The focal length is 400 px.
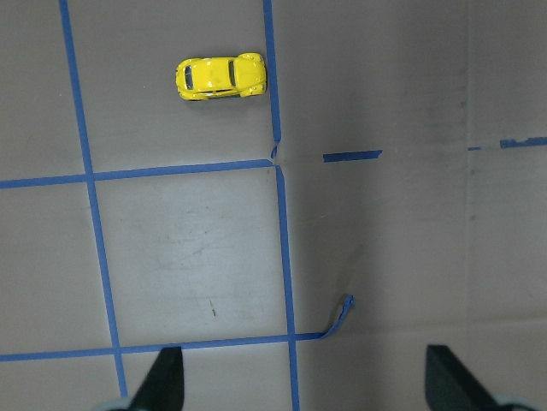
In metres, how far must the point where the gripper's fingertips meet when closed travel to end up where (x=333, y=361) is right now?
0.429

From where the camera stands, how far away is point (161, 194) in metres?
0.510

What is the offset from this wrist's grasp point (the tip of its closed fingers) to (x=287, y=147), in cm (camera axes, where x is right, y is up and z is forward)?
(0.1, 13.1, 34.1)

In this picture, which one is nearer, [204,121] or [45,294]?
[204,121]

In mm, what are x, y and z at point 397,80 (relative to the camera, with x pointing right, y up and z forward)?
(149, 153, 487)

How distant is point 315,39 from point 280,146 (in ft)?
0.443

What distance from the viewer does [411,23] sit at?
0.475m

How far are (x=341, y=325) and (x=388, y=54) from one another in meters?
0.358

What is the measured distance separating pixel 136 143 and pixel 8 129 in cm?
16.1

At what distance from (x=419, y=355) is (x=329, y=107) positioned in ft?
1.189

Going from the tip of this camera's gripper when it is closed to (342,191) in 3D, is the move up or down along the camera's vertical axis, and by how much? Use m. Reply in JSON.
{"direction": "up", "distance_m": 0.076}

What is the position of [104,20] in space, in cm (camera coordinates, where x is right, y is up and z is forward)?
(-20.7, 22.2, 47.3)

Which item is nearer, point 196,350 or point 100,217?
point 100,217

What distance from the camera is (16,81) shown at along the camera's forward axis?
1.587 ft

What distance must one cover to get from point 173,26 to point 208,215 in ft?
0.768

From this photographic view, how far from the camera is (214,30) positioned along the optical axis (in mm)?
477

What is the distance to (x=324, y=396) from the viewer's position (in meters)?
0.563

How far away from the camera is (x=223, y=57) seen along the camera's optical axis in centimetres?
45.7

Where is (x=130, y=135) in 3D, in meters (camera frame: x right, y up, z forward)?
(-0.185, 0.087, 0.497)

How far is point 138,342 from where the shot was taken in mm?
546

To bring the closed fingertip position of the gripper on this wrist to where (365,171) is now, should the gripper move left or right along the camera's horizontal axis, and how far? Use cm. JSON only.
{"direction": "right", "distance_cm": 10.1}

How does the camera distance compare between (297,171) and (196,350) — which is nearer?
(297,171)

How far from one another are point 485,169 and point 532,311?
21.2 cm

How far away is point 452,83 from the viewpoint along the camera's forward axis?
0.487 metres

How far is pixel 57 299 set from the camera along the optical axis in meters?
0.534
